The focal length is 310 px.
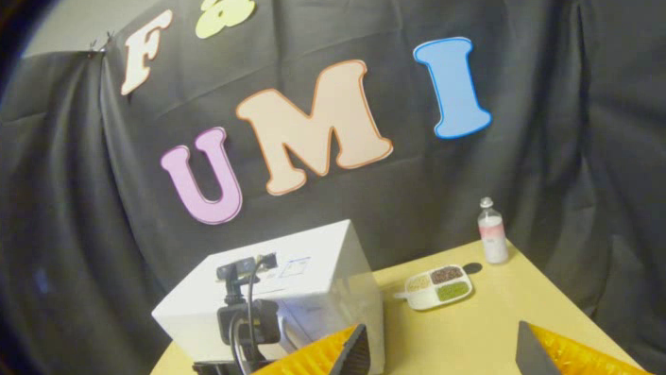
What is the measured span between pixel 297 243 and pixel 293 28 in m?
0.634

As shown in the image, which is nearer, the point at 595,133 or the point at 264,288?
the point at 264,288

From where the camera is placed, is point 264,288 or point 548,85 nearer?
point 264,288

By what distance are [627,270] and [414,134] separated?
0.848 m

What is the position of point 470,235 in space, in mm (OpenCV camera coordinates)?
(391, 159, 793)

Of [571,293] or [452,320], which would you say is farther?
[571,293]

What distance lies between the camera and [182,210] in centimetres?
93.1

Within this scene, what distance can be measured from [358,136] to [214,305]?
1.825ft

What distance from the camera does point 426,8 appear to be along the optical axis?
65.8cm

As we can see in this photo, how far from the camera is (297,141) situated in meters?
0.799

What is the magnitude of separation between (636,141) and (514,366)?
69.0cm

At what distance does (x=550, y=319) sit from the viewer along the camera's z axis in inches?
15.16

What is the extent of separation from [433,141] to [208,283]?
66.1 centimetres

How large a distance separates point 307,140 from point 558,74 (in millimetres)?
732

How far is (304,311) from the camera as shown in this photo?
1.349 feet

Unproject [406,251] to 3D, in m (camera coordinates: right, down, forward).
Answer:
(0.208, 0.211, 0.838)

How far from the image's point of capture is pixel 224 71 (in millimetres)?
795

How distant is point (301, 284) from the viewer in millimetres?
436

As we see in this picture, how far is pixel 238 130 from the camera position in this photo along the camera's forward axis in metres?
0.825

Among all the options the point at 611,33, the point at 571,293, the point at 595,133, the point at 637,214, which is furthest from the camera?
the point at 571,293

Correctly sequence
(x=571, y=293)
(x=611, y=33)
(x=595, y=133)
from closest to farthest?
(x=611, y=33) → (x=595, y=133) → (x=571, y=293)

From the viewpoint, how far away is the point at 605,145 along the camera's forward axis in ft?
1.898

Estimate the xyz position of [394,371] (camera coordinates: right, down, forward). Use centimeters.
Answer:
(8.0, 37.6, 44.7)
